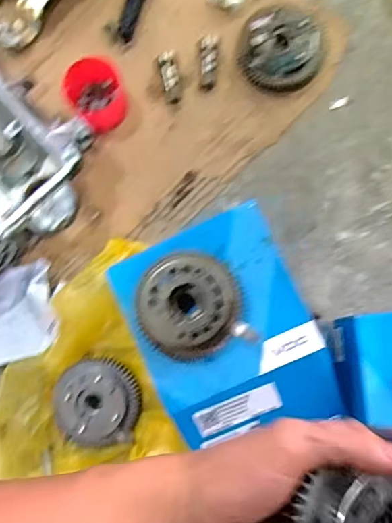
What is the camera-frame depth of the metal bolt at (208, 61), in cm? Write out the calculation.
Opposite edges: (208, 36), (208, 92)
Physical size parallel to the image plane ≈ 6.5 cm
Size in pixels = 92 - 36 = 56 px
Focal length ≈ 450 px
Depth = focal length * physical size / size in pixels = 450 * 6.5 / 56 = 52.2 cm
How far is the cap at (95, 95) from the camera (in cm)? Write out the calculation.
Opposite edges: (97, 56), (97, 135)
Physical size parallel to the image plane ≈ 9.0 cm
Size in pixels = 135 - 56 = 79 px
Depth = focal length * physical size / size in pixels = 450 * 9.0 / 79 = 51.3 cm
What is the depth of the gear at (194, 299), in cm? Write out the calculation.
Opposite edges: (187, 251), (187, 361)
Physical size parallel to the image plane ≈ 9.6 cm
Size in pixels = 361 - 251 = 110 px
Depth = focal length * physical size / size in pixels = 450 * 9.6 / 110 = 39.3 cm
